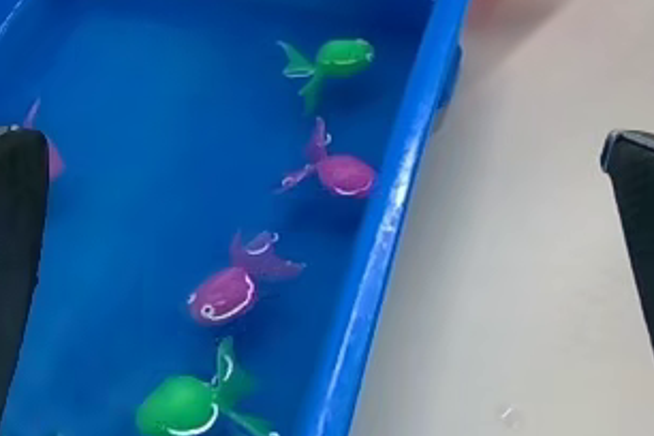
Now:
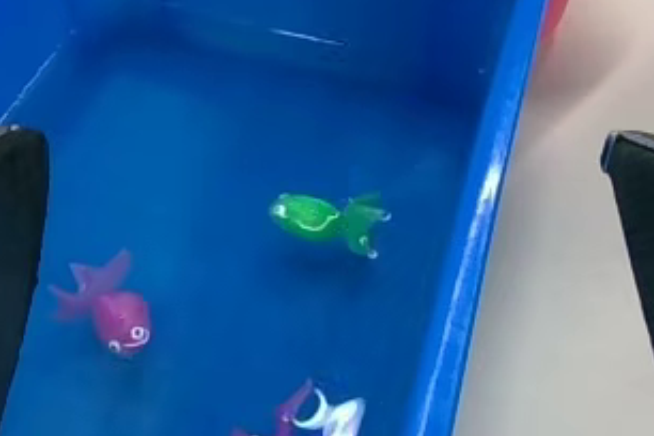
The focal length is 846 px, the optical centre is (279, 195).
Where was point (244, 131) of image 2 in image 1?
[210, 65]
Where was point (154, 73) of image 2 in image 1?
[124, 12]
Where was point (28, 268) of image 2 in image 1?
on the gripper
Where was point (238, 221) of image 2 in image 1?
[202, 149]
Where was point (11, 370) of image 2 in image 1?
on the gripper
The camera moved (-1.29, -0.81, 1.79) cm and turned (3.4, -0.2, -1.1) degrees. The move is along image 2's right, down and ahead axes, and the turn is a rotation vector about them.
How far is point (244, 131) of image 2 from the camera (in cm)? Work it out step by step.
In image 1: (210, 65)
Lens distortion: small
Without the rotation = (210, 65) rotated by (-3.4, 0.2, 1.1) degrees = (215, 115)
Shift in x = 215 − 244 = -29 px
Pixels from centre = 215 − 279 = -64 px
Depth = (focal length × move right − pixels from centre × move ahead) ÷ shift = (846 × (-1.29) − (-64) × 1.79) ÷ (-29) = (-1091.34 − (-114.56)) ÷ (-29) = -976.78 ÷ (-29) = 33.7 cm
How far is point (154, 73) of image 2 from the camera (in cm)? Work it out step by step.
In image 1: (124, 12)
Lens distortion: small
Without the rotation = (124, 12) rotated by (-3.4, 0.2, 1.1) degrees = (132, 61)
Shift in x = 132 − 154 = -22 px
Pixels from centre = 132 − 279 = -147 px
Depth = (focal length × move right − pixels from centre × move ahead) ÷ shift = (846 × (-1.29) − (-147) × 1.79) ÷ (-22) = (-1091.34 − (-263.13)) ÷ (-22) = -828.21 ÷ (-22) = 37.6 cm
